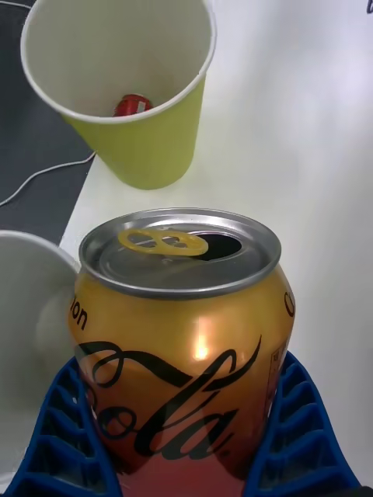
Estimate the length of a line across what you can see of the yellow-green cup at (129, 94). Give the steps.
Physical size ≈ 17.0 cm
Edges: (39, 94), (202, 94)
Apparent size = 202 - 39 = 163 px
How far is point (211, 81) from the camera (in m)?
0.572
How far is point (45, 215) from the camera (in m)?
1.347
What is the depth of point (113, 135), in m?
0.324
